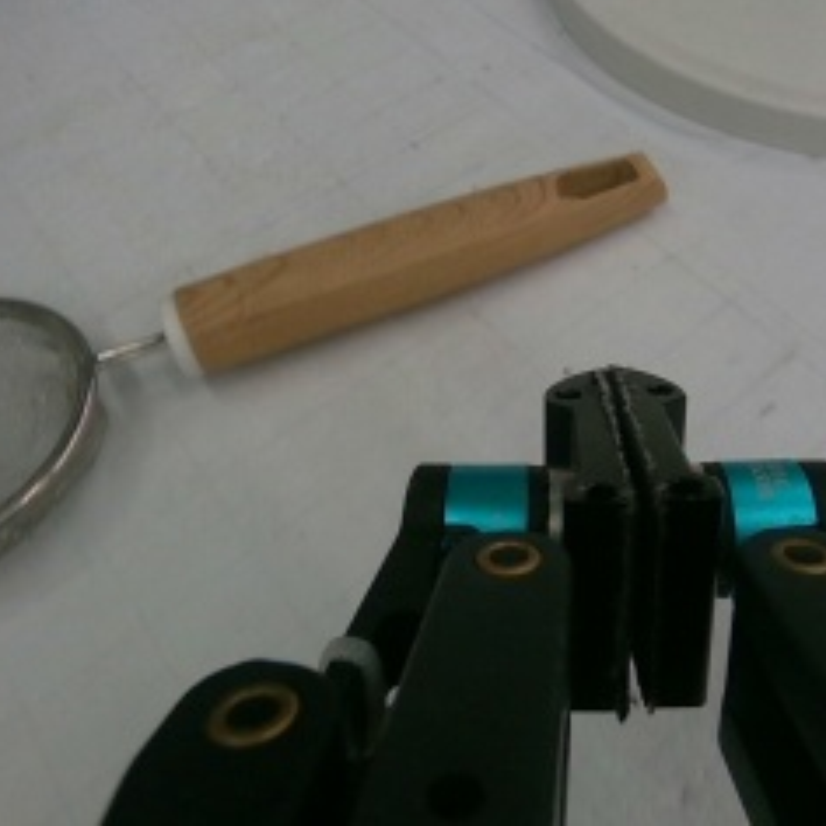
### How broad is the handle?
0.7 in

### What is the real-world size of the handle at its longest?
4.8 in

